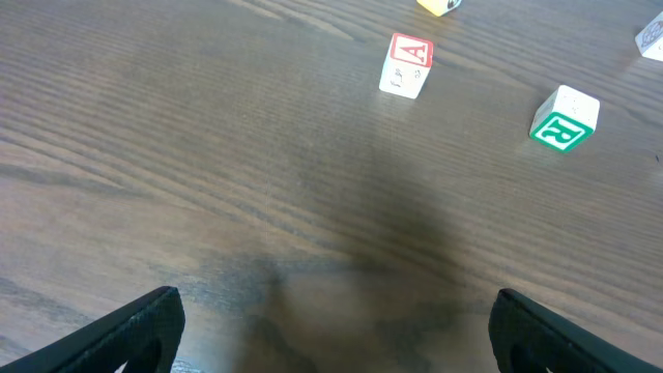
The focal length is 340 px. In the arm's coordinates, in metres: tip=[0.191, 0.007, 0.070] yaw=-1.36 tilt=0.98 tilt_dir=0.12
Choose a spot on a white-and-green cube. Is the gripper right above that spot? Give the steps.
White-and-green cube: pixel (567, 114)
Where the gripper would land: (308, 337)
Error right in the picture ≈ 0.167 m
Error up in the picture ≈ 0.138 m
Picture right, in the arm's axes = (cos(yaw), sin(yaw)) = (cos(-1.36), sin(-1.36)) = (0.209, -0.978)
Picture up, in the arm's axes = (-sin(yaw), cos(yaw)) = (0.978, 0.209)
Move = error right · picture right + error up · picture up = 0.167 · (0.209, -0.978) + 0.138 · (0.978, 0.209) = (0.170, -0.134) m
New position = tip + move = (0.191, 0.007) + (0.170, -0.134) = (0.361, -0.127) m
Distance to move = √(0.170² + (-0.134)²) = 0.216 m
Lined up (within 0.02 m)? 0.216 ≥ 0.02, so no
